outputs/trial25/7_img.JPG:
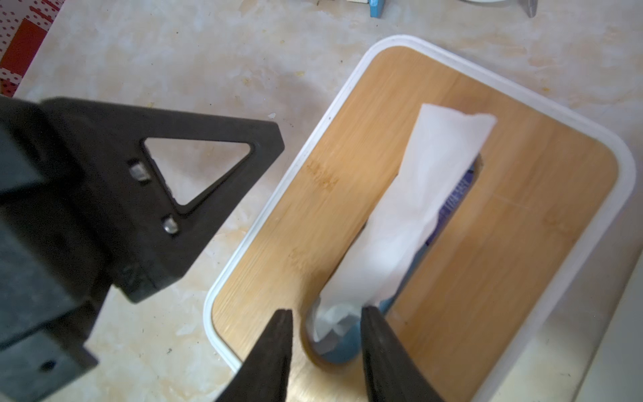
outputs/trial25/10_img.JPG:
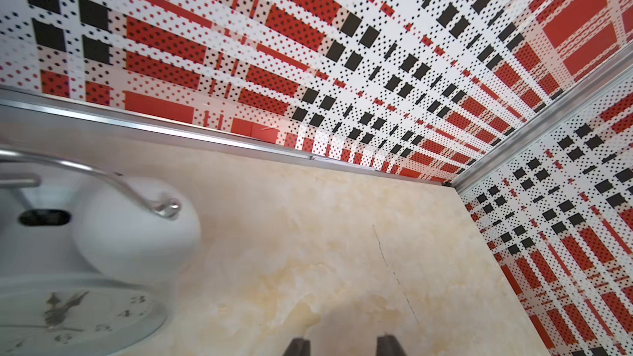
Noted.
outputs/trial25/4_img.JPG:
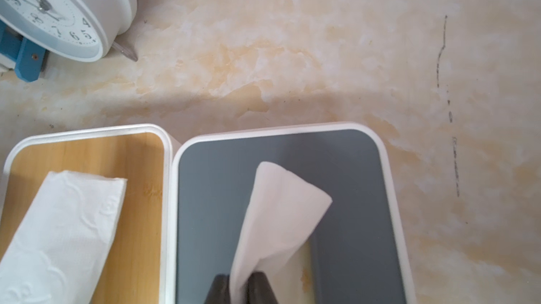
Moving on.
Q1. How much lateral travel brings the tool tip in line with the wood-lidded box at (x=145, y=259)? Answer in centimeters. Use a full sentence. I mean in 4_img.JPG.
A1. The off-center distance of the wood-lidded box at (x=145, y=259) from the gripper centerline is 5.2 cm to the left.

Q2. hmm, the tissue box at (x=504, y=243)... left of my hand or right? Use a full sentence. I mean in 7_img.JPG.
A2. For alignment with the tissue box at (x=504, y=243), the direction of travel is right.

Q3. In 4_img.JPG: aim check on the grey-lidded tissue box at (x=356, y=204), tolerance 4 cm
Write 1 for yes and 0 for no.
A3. 0

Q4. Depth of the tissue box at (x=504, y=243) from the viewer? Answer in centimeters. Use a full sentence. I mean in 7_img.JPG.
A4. Seen from the camera, the tissue box at (x=504, y=243) lies at a depth of 9.6 cm.

